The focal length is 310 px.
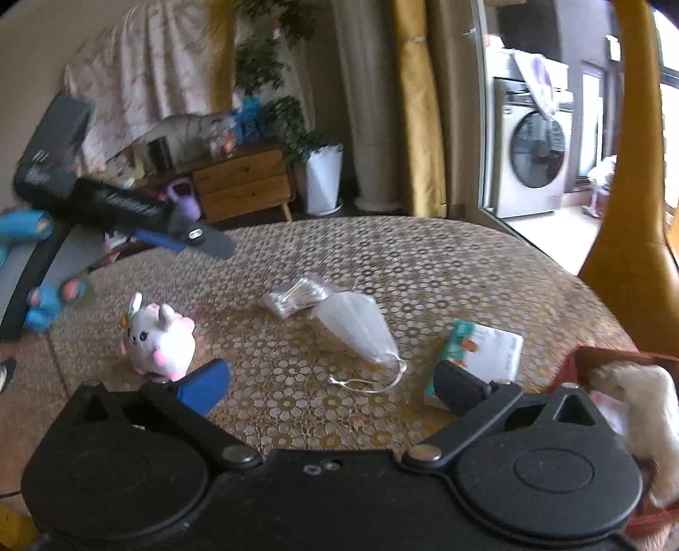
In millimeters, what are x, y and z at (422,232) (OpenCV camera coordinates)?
(168, -106, 572)

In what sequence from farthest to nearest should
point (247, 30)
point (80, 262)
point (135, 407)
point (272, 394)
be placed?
1. point (247, 30)
2. point (272, 394)
3. point (80, 262)
4. point (135, 407)

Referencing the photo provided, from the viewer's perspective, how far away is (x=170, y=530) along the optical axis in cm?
3.4

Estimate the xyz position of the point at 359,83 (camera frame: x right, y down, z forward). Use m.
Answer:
(0.133, -1.024, 1.342)

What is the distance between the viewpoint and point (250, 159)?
4.943ft

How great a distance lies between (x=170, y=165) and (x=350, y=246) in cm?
164.9

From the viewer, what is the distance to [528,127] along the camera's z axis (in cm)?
127.3

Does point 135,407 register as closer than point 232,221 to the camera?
Yes

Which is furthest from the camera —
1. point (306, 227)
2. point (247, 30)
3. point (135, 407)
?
point (247, 30)

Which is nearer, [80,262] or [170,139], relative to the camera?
[80,262]

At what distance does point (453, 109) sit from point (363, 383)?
4.593 feet

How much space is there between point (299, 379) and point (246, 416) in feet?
0.24

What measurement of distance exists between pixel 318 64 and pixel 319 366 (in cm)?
166.6

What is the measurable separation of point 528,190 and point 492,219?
0.46 meters

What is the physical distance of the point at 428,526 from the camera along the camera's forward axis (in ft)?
0.12

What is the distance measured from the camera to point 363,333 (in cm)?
35.6

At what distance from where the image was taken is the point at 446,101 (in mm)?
1229

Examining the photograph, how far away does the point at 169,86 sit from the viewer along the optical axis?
1331 mm

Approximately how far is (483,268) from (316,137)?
1.38 m

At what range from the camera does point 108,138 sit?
1.40m

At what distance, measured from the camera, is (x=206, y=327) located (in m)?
0.44

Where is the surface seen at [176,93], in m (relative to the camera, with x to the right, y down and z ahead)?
(-0.868, -1.080, 1.354)

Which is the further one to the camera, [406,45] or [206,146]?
[206,146]
